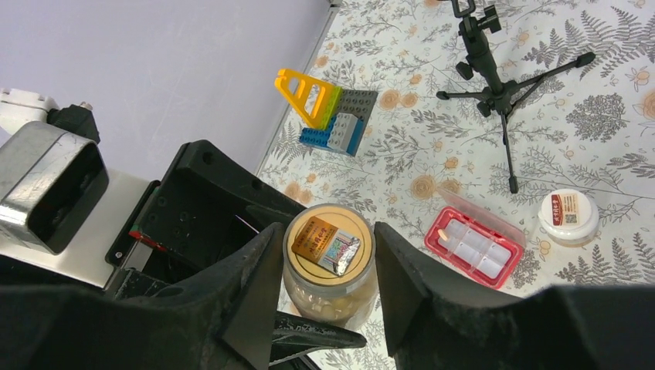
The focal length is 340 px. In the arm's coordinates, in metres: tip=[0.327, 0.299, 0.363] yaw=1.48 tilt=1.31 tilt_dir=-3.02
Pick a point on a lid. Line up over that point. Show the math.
Lid: pixel (337, 215)
Where the gripper would land: (328, 229)
Offset right in the picture ~ 0.003 m
Offset up in the picture ~ 0.006 m
Picture right, in the arm's axes = (cos(yaw), sin(yaw)) = (cos(1.48), sin(1.48)) = (0.091, 0.996)
Picture up, in the arm's axes = (-sin(yaw), cos(yaw)) = (-0.996, 0.091)
Move = offset right * picture right + offset up * picture up = 0.003 * (0.091, 0.996) + 0.006 * (-0.996, 0.091) = (-0.006, 0.004) m
New position = tip + move = (0.327, 0.299) + (-0.006, 0.004) = (0.321, 0.303) m
Length of the move = sqrt((-0.006)**2 + 0.004**2) = 0.007 m
Lined up to begin with (within 0.02 m)? 0.007 < 0.02, so yes
